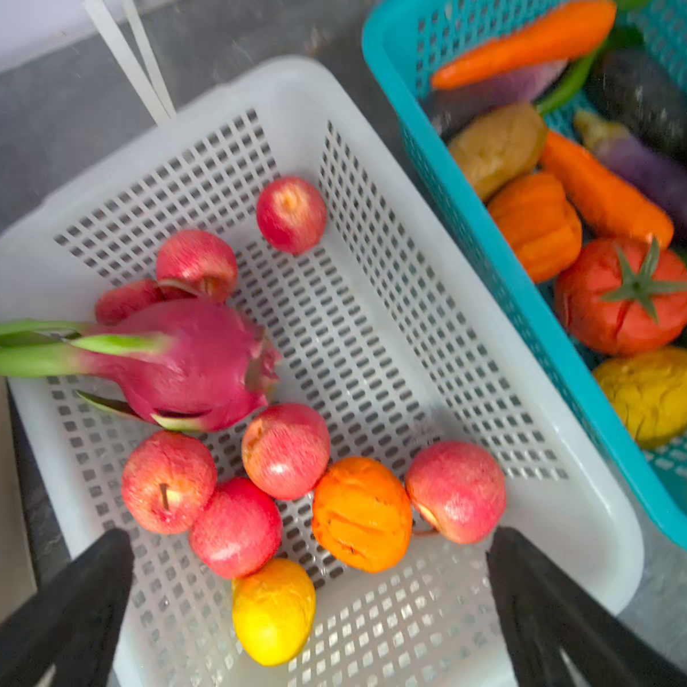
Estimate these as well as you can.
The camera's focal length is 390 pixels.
If a divider is placed between the tomato at column 623, row 298 and the dragon fruit at column 189, row 362, on which side of it in the image does the dragon fruit at column 189, row 362 end up, right or left? Left.
Which direction, right or left from the camera's perspective, does the tomato at column 623, row 298 travel if someone pushes it directly away from the yellow fruit at column 272, row 613? Right.
